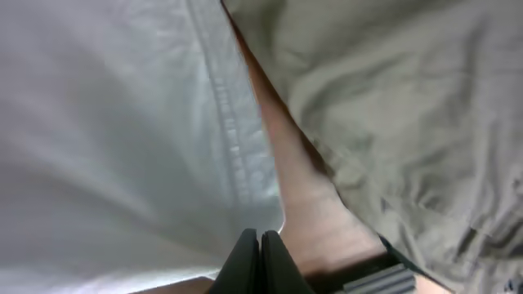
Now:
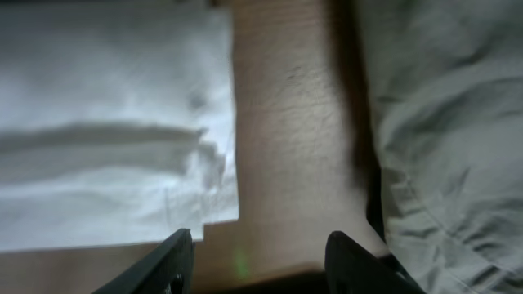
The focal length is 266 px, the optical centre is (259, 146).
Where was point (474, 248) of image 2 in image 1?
[425, 206]
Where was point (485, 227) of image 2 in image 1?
[422, 185]
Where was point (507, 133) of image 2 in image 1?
[373, 105]
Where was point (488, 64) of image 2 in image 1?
[323, 69]
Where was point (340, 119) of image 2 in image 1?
[284, 123]
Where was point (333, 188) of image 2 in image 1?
[302, 176]
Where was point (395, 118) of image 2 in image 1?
[295, 106]
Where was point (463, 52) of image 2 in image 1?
[306, 67]
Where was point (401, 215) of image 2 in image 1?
[334, 171]
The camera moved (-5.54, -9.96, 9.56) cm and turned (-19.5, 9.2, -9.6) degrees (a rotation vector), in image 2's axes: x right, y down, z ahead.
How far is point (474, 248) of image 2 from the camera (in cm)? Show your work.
Match in image 1: (425, 206)
Lens distortion: small
With the camera's turn undone = (425, 206) rotated by (19.5, -9.2, 9.6) degrees = (363, 134)
Shift in y = 134 - 248 = -114 px
Pixels from centre = 134 - 146 = -12 px
Depth = (focal length × move down - pixels from centre × move ahead) / shift = (266 × (-9.96) - (-12) × 9.56) / (-114) = (-2649.36 - (-114.72)) / (-114) = -2534.64 / (-114) = 22.2 cm
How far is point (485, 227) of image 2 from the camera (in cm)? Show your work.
Match in image 1: (422, 185)
Lens distortion: small
With the camera's turn undone = (422, 185) rotated by (19.5, -9.2, 9.6) degrees = (367, 116)
Shift in x = 367 - 485 = -118 px
Pixels from centre = 367 - 259 = 108 px
Depth = (focal length × move right - pixels from centre × move ahead) / shift = (266 × (-5.54) - 108 × 9.56) / (-118) = (-1473.64 - 1032.48) / (-118) = -2506.12 / (-118) = 21.2 cm
